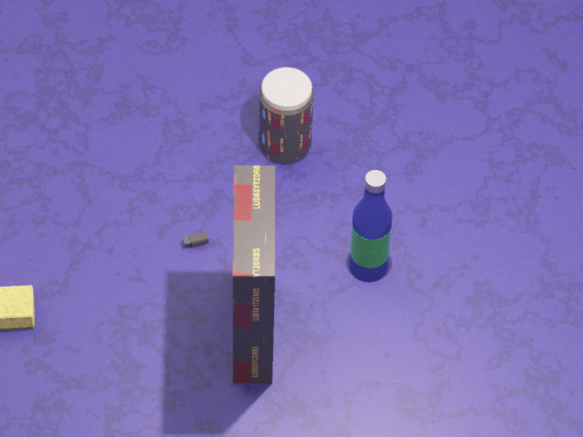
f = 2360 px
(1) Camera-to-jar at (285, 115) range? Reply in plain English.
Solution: Looks like 368 cm.
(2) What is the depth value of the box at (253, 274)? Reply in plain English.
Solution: 331 cm or so.
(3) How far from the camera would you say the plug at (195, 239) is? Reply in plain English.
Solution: Roughly 368 cm.
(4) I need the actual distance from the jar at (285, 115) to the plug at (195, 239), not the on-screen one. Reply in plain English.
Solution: It's about 24 cm.
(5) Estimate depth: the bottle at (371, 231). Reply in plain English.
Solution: 354 cm or so.
